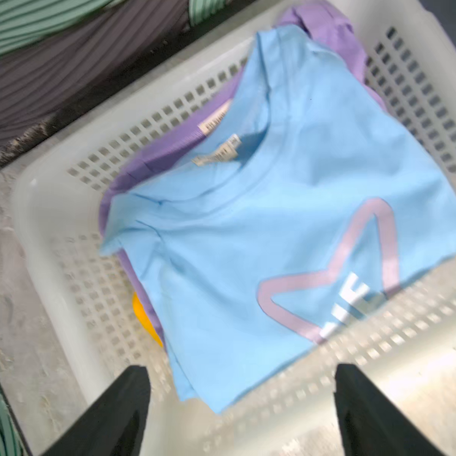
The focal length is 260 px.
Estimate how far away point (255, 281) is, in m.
0.209
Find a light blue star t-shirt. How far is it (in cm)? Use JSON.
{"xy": [275, 237], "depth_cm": 21.6}
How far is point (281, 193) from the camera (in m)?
0.212
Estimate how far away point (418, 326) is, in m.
0.191
